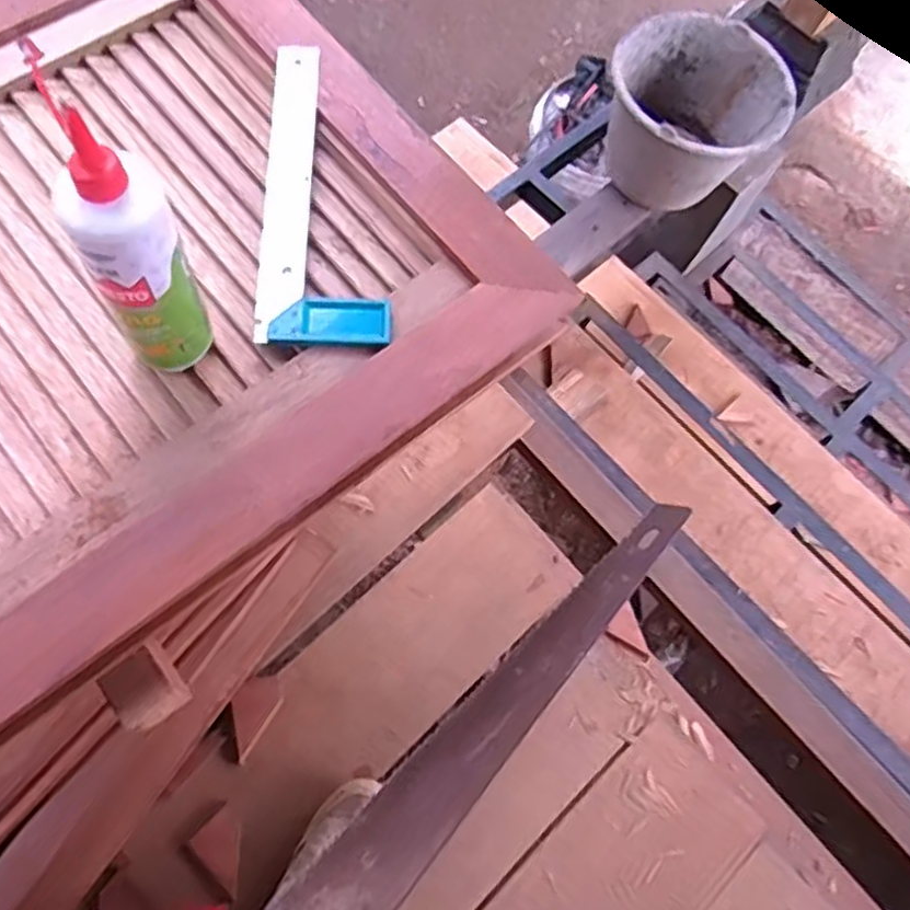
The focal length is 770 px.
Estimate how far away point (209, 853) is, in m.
0.959
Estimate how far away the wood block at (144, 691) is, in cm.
61.1
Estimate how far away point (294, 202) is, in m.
0.671
